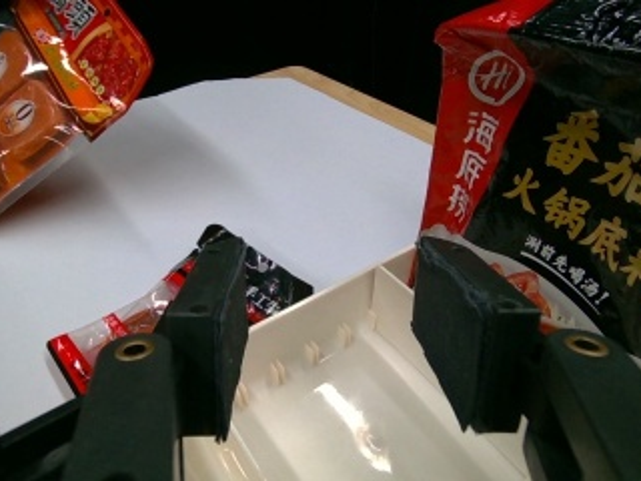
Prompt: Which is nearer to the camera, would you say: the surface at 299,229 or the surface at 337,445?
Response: The surface at 337,445

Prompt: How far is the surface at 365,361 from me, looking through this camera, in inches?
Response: 10.9 in

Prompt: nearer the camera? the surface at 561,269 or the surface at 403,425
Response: The surface at 561,269

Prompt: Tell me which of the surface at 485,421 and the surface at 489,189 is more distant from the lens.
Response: The surface at 489,189

